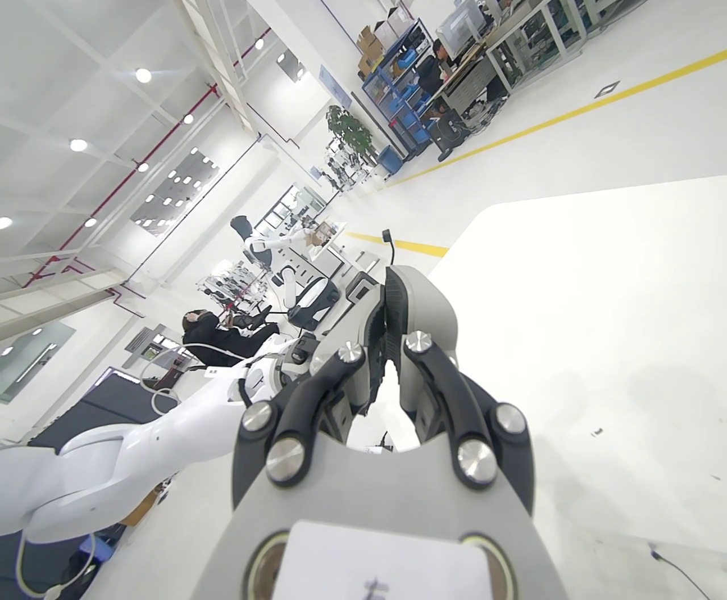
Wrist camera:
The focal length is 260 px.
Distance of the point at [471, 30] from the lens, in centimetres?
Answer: 322.1 centimetres.
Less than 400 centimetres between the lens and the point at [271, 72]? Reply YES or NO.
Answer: NO.
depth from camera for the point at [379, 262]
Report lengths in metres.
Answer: 2.830 metres.
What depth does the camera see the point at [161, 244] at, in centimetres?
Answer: 549.1 centimetres.
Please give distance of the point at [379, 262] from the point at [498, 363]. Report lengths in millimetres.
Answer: 2469 millimetres.
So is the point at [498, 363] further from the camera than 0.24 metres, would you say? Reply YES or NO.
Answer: YES.
